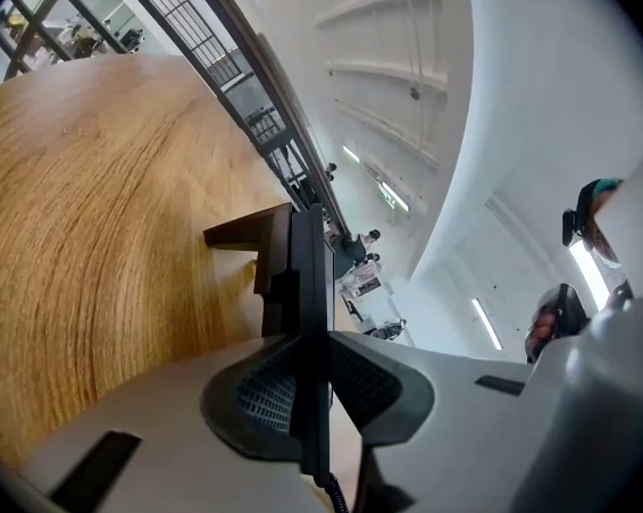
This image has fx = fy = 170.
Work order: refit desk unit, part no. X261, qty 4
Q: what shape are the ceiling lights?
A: long, thin strips
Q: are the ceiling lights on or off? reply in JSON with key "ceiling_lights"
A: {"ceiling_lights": "on"}
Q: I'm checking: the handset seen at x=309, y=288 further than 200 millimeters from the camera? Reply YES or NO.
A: NO
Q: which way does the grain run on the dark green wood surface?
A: The wood-grain surface isn't dark green, it's a light golden brown.
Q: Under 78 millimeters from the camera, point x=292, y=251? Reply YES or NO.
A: NO
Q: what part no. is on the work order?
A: X261
